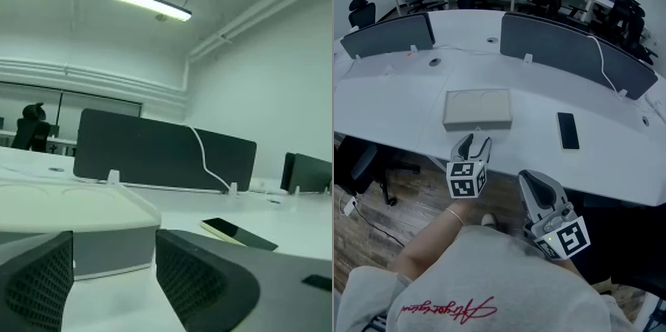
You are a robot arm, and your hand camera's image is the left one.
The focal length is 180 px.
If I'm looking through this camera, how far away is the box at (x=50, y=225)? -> 14 cm
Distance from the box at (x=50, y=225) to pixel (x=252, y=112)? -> 282 cm
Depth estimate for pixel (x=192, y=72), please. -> 379 cm
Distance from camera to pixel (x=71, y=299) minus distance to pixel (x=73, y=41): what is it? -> -241 cm
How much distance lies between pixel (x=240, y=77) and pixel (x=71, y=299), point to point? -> 322 cm
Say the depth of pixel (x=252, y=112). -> 248 cm
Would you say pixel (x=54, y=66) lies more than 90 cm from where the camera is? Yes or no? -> yes
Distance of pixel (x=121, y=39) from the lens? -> 291 cm
